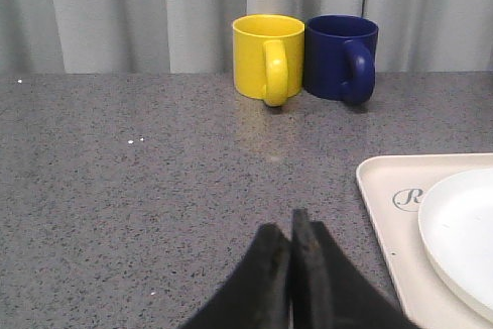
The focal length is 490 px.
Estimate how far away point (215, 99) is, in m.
0.601
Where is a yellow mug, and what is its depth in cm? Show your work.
Location: (266, 39)
Edge pixels: (234, 60), (302, 60)
Size in pixels = 302 - 234 = 68 px
True size: about 8.3 cm
Depth = focal length * true size / size in pixels = 490 * 8.3 / 68 = 59.8 cm
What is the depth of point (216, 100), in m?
0.598
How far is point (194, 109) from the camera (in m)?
0.575
